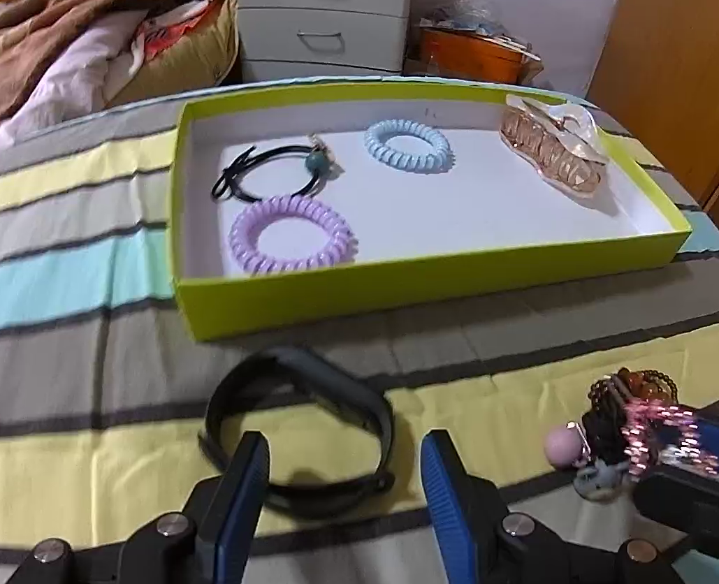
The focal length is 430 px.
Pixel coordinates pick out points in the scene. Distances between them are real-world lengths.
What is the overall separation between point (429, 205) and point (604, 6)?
1396mm

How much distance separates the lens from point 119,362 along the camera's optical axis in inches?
5.97

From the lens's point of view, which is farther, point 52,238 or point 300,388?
point 52,238

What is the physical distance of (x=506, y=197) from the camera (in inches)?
9.45

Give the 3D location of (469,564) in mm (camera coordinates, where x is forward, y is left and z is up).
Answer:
(67, -21, -50)

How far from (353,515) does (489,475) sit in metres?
0.05

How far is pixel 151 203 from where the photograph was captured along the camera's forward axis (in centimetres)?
21.2

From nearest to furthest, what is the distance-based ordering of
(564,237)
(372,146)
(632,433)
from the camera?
(632,433) < (564,237) < (372,146)

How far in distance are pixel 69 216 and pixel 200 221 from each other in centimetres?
8.9

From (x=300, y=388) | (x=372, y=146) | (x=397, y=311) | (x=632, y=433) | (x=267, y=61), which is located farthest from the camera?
(x=267, y=61)

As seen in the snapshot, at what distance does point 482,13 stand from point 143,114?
1.13m

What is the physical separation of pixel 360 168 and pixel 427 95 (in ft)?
0.27

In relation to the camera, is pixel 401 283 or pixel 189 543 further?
pixel 401 283

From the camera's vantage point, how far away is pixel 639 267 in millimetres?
216

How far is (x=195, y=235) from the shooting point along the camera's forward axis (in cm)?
19.0

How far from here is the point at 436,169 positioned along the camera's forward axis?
0.25 m

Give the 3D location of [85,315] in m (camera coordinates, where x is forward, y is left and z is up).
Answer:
(0.163, 0.122, -0.008)

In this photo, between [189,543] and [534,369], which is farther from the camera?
[534,369]

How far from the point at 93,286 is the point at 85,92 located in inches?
19.46

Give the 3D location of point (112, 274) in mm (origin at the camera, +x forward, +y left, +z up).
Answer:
(179, 116, 10)

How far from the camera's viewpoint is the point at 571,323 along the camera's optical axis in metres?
0.19

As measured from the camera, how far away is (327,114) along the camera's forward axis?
0.848ft

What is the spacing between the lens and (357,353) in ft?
0.55
